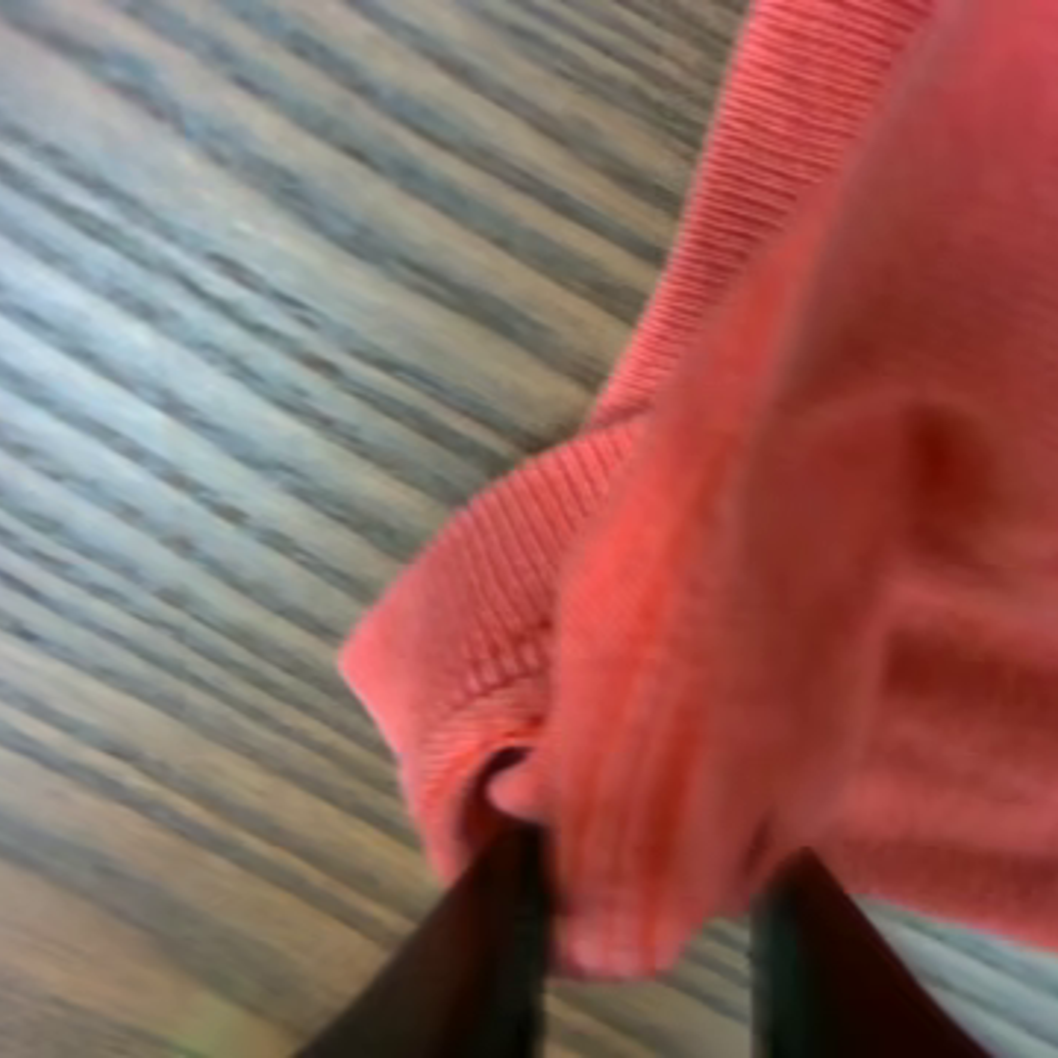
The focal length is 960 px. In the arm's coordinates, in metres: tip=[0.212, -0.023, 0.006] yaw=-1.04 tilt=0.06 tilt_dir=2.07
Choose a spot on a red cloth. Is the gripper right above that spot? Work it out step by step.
Red cloth: at (1030, 583)
Spot straight below the gripper: (646, 869)
Gap right in the picture ~ 0.035 m
Gap up in the picture ~ 0.028 m
Picture right, in the arm's axes = (cos(yaw), sin(yaw)) = (cos(-1.04), sin(-1.04)) = (0.506, -0.862)
Picture up, in the arm's axes = (-sin(yaw), cos(yaw)) = (0.862, 0.506)
Move = gap right * picture right + gap up * picture up = 0.035 * (0.506, -0.862) + 0.028 * (0.862, 0.506) = (0.042, -0.016) m
Goal = tip + move = (0.212, -0.023) + (0.042, -0.016) = (0.254, -0.039) m
Length of the move = sqrt(0.042**2 + (-0.016)**2) = 0.045 m
Lined up (within 0.02 m)? 0.045 >= 0.02, so no
